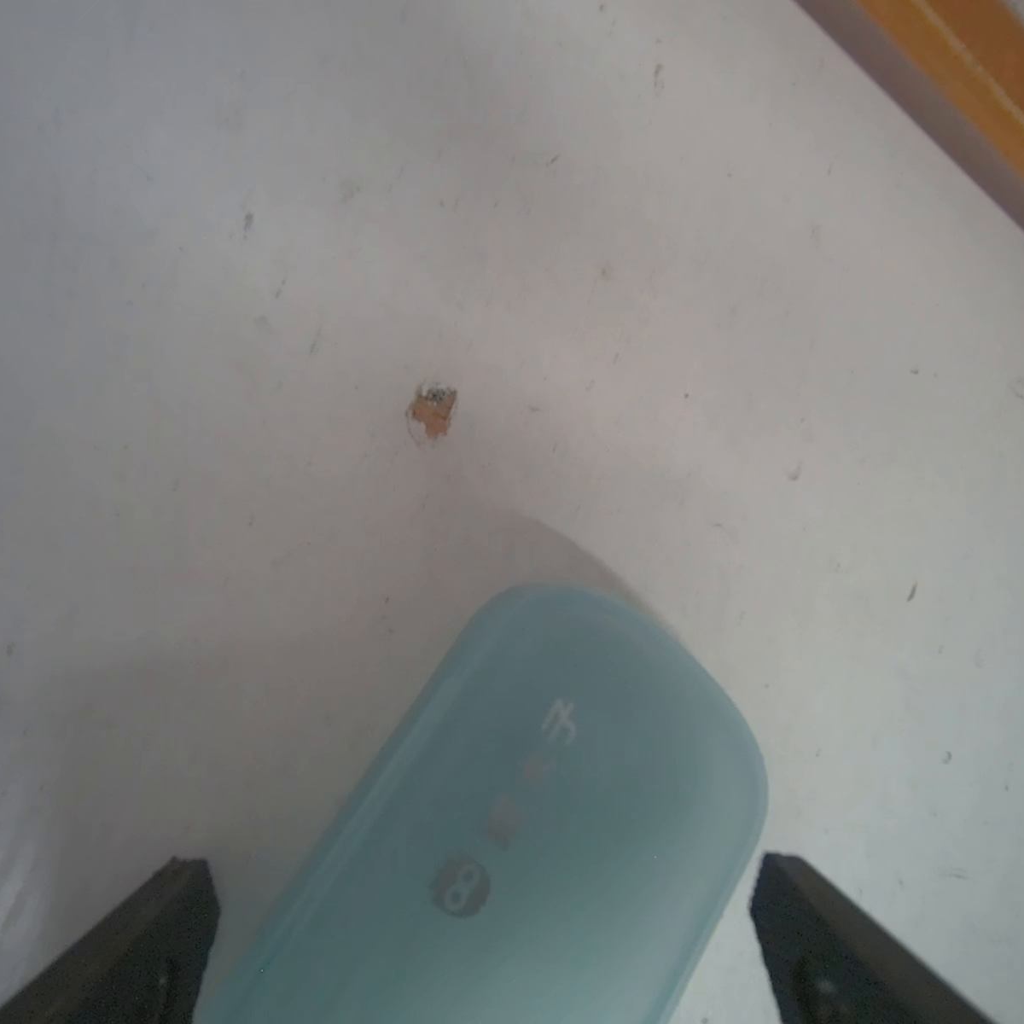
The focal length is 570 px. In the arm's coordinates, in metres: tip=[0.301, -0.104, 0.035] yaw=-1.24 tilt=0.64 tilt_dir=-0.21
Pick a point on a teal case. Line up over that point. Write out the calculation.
Teal case: at (522, 872)
Where the gripper would land: (432, 841)
Gap right in the image ≈ 0.019 m
Gap up in the image ≈ -0.007 m
Image right, in the arm's axes = (cos(yaw), sin(yaw)) = (cos(-1.24), sin(-1.24)) = (0.325, -0.946)
Image up, in the arm's axes = (-sin(yaw), cos(yaw)) = (0.946, 0.325)
Move = gap right × image right + gap up × image up = 0.019 × (0.325, -0.946) + (-0.007) × (0.946, 0.325) = (0.000, -0.020) m
Target = tip + move = (0.301, -0.104) + (0.000, -0.020) = (0.301, -0.124) m
Length of the move = √(0.000² + (-0.020)²) = 0.02000 m
Lined up to begin with (within 0.02 m)? 0.02000 ≥ 0.02, so no
